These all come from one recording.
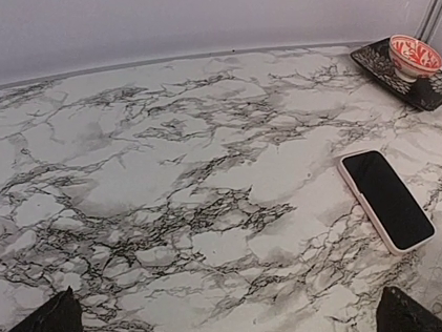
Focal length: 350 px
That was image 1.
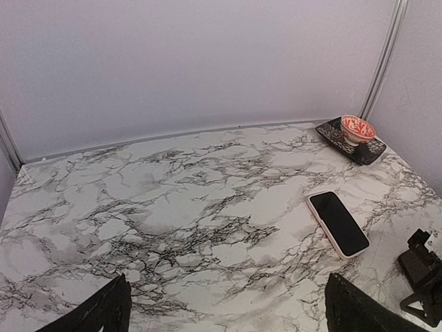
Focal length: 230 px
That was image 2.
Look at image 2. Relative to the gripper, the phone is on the right.
